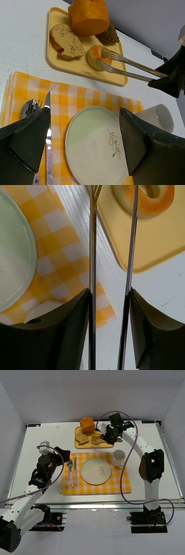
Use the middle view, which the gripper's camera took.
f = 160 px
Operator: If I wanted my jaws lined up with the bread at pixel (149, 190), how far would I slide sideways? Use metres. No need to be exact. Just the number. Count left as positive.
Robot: -0.05
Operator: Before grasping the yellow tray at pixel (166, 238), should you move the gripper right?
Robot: Yes.
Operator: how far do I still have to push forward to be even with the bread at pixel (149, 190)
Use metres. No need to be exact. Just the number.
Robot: 0.16
